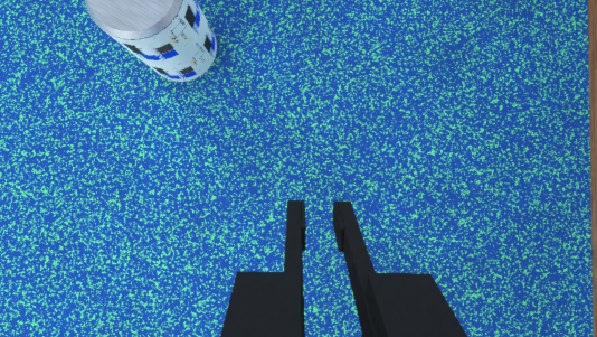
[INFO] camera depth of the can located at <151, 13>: 232 millimeters
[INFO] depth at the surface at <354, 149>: 339 millimeters
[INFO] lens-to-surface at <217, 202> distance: 336 millimeters
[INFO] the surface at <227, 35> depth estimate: 343 millimeters
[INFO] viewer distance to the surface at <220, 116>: 340 millimeters
